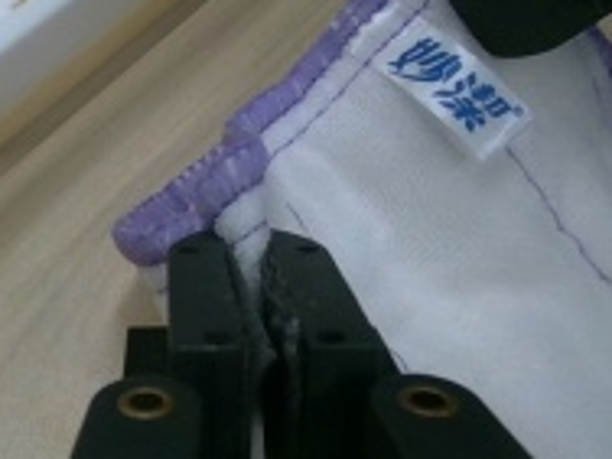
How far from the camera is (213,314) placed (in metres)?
0.080

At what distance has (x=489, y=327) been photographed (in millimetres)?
117

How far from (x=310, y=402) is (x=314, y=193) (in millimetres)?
49

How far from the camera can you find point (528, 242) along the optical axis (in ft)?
0.416

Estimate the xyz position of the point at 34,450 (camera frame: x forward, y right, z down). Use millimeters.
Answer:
(116, -47, 38)

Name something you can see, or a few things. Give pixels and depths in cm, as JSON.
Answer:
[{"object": "cloth", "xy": [538, 271], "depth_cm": 12.5}, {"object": "small label", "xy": [454, 86], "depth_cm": 11.7}]

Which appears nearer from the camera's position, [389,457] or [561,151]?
[389,457]

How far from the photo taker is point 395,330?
111mm

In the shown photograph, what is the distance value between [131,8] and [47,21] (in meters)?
0.029

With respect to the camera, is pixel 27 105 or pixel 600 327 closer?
pixel 600 327

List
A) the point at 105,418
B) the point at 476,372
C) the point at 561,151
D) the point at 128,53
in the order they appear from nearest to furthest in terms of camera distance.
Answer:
the point at 105,418, the point at 476,372, the point at 561,151, the point at 128,53

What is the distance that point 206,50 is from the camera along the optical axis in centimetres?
17.8

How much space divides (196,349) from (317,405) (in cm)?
1.4

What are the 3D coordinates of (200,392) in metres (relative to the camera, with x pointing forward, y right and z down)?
(0.073, -0.011, 0.017)

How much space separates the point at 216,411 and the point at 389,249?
5.1 centimetres

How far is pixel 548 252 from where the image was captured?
12.8 cm

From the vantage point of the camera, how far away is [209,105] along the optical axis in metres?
0.168

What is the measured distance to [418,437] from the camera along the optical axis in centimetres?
6.5
